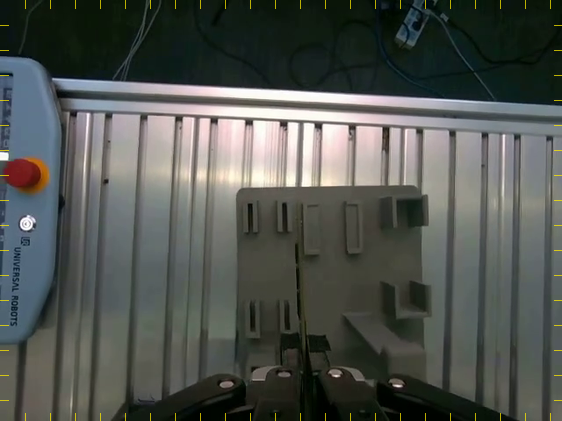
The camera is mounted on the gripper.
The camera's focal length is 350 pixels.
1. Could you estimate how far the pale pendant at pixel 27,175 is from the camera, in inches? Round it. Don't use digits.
Thirteen inches.
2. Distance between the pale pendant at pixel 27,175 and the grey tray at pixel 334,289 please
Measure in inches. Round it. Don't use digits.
Thirteen inches.
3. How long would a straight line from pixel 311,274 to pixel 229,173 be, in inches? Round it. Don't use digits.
Six inches.
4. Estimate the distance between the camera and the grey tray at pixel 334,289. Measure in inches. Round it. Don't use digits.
Fifteen inches.
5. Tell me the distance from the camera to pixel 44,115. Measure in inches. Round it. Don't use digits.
Fourteen inches.
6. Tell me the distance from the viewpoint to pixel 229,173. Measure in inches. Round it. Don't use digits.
Sixteen inches.
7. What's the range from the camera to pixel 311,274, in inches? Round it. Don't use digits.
Fifteen inches.
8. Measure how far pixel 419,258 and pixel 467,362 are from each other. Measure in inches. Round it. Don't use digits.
Five inches.
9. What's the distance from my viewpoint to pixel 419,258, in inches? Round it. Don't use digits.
Fifteen inches.
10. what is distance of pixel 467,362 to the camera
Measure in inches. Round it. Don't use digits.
Sixteen inches.
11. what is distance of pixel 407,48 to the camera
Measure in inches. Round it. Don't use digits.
Forty-nine inches.
